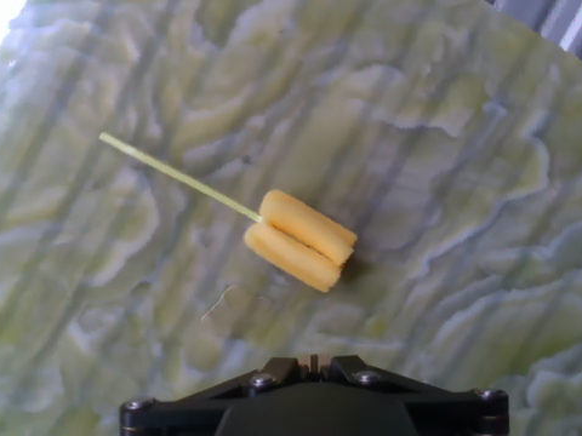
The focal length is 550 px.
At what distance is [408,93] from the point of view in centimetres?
39.8

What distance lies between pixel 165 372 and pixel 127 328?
0.146 feet

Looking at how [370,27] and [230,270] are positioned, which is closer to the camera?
[370,27]

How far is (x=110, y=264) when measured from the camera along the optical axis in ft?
1.393

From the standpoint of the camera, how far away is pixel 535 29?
0.390m

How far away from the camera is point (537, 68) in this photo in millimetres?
392

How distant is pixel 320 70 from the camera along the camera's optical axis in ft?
1.310

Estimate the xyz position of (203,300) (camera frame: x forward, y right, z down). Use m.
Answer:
(0.424, -0.067, 0.063)

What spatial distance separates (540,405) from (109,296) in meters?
0.343

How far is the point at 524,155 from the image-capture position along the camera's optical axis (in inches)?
15.73

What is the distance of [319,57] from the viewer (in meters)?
0.398

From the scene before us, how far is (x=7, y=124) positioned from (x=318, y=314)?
26.9 cm

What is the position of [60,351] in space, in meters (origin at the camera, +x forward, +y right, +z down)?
(0.434, -0.176, 0.102)

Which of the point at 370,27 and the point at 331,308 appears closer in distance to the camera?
the point at 370,27

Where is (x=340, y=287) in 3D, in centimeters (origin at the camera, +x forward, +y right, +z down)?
(41.8, 3.8, 5.3)

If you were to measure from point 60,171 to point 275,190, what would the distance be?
0.160 metres

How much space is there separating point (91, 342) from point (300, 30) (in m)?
0.282

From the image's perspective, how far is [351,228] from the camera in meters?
0.413

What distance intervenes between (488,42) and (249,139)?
7.42 inches

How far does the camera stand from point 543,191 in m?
0.402

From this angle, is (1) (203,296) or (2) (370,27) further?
(1) (203,296)
